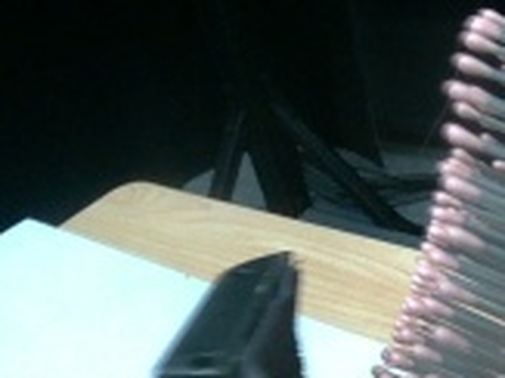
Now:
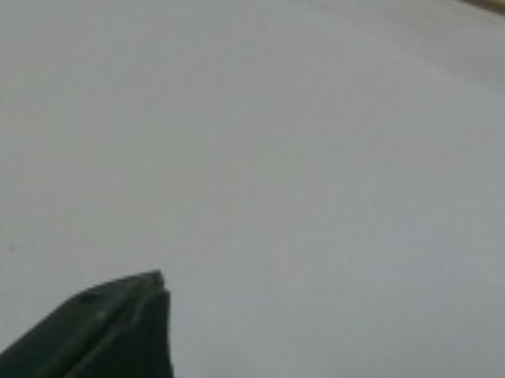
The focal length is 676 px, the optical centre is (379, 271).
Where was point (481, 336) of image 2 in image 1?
out of view
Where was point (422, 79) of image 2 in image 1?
out of view
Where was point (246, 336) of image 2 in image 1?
out of view
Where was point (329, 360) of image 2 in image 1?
out of view
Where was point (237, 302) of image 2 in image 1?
out of view
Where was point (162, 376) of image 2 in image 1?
on the gripper
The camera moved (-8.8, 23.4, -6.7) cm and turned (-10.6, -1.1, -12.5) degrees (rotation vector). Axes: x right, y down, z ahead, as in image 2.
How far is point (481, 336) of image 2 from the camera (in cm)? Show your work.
Match in image 1: out of view, so can't triangulate
Depth ≈ 16.8 cm
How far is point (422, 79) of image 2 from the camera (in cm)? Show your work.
Match in image 1: out of view, so can't triangulate
Depth ≈ 24.9 cm
